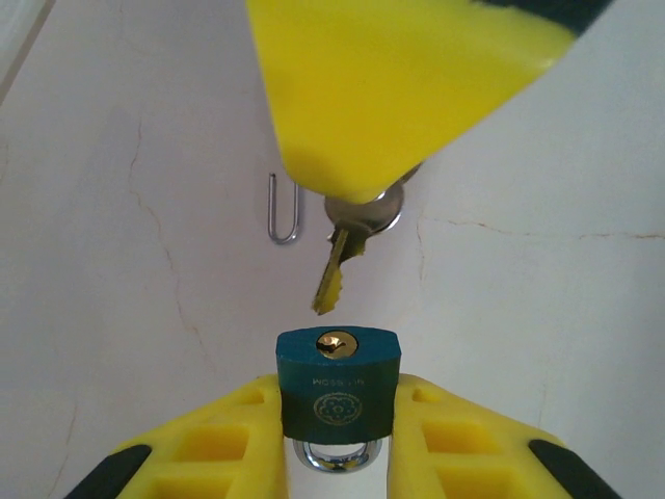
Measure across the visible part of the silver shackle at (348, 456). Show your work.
Real span ≈ 1.7 cm
Opposite edges: (298, 457), (376, 456)
Span in pixels = √((376 - 298)² + (457 - 456)²) = 78 px
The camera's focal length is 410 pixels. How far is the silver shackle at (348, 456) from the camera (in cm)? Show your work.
Distance = focal length · real span / span in pixels = 410 · 1.7 / 78 = 8.9 cm
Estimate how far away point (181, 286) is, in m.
0.281
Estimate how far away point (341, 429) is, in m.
0.082
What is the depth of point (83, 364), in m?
0.292
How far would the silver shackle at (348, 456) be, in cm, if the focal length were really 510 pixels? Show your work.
Distance = focal length · real span / span in pixels = 510 · 1.7 / 78 = 11.1 cm
